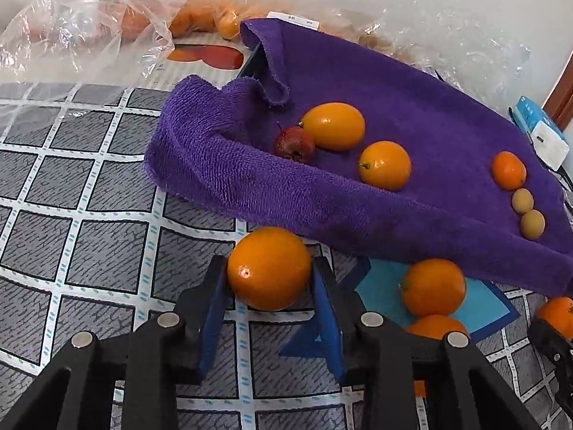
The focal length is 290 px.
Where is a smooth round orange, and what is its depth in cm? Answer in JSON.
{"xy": [269, 268], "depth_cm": 10.3}
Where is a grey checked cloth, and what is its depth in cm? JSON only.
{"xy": [36, 217], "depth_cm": 11.3}
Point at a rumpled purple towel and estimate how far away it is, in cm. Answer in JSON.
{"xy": [416, 127], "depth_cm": 24.2}
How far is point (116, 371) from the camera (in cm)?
6.1
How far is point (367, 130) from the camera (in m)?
0.213
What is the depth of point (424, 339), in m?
0.068
